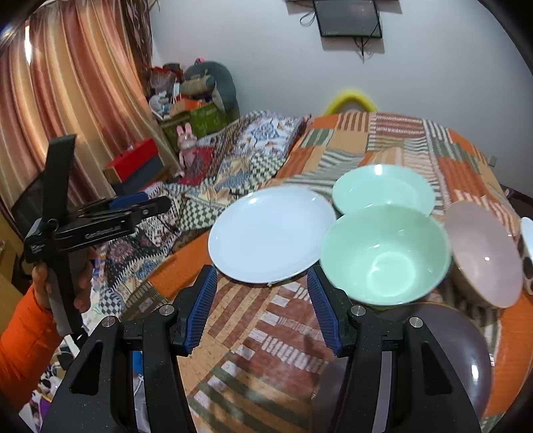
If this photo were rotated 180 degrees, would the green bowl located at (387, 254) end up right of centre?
No.

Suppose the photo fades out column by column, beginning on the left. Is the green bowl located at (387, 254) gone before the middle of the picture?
No.

